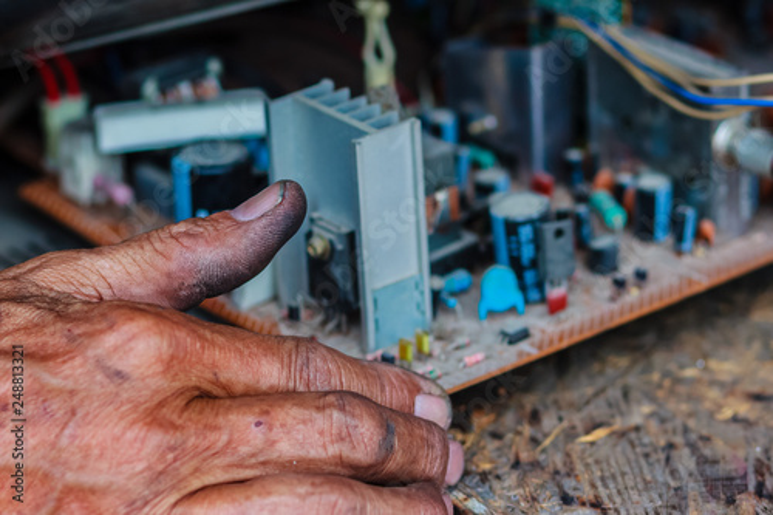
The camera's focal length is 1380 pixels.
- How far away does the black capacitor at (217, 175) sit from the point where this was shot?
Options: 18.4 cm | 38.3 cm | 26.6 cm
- 38.3 cm
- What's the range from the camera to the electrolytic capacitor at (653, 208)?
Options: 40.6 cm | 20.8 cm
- 40.6 cm
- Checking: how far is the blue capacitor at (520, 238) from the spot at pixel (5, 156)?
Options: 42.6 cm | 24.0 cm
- 24.0 cm
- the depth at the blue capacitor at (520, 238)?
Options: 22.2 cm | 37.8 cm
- 37.8 cm
